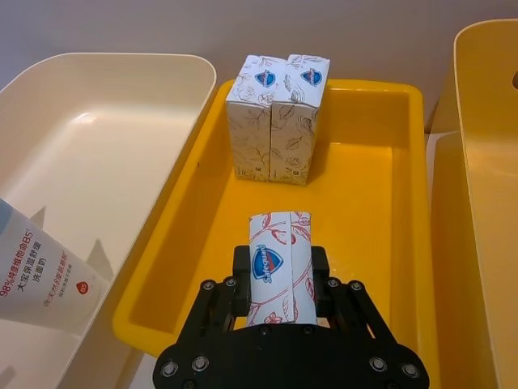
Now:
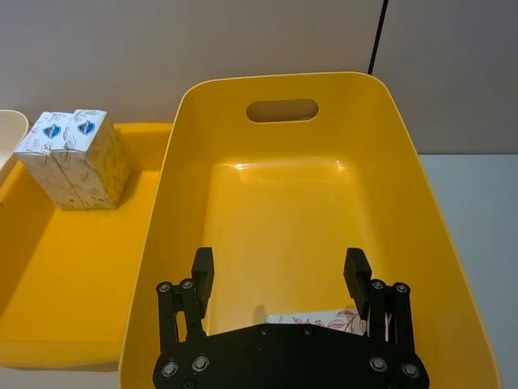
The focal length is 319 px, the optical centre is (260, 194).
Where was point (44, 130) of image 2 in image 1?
[257, 77]
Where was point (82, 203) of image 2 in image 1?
[268, 174]
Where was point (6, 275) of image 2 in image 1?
[192, 250]
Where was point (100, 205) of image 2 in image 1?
[289, 179]
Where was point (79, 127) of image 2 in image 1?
[303, 76]
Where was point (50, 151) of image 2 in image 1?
[270, 102]
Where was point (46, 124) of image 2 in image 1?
[257, 69]
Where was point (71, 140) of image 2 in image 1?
[298, 91]
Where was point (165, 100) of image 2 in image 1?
[394, 51]
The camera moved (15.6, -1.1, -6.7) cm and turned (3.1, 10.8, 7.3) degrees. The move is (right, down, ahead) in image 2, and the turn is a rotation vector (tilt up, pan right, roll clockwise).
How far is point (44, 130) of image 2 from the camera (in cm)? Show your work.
In image 1: (257, 77)
Lens distortion: small
With the camera's turn undone = (257, 77) rotated by (-3.1, -10.8, -7.3) degrees = (183, 99)
Disparity in x = 183 - 44 = 139 px
Pixels from centre = 183 - 260 = -77 px
Depth = (focal length × move right - pixels from centre × move ahead) / disparity = (319 × 15.6 - (-77) × (-6.7)) / 139 = (4976.4 - 515.9) / 139 = 4460.5 / 139 = 32.1 cm
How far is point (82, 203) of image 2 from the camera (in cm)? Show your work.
In image 1: (268, 174)
Lens distortion: small
With the camera's turn undone = (268, 174) rotated by (-3.1, -10.8, -7.3) degrees = (206, 194)
Disparity in x = 206 - 82 = 124 px
Pixels from centre = 206 - 260 = -54 px
Depth = (focal length × move right - pixels from centre × move ahead) / disparity = (319 × 15.6 - (-54) × (-6.7)) / 124 = (4976.4 - 361.8) / 124 = 4614.6 / 124 = 37.2 cm
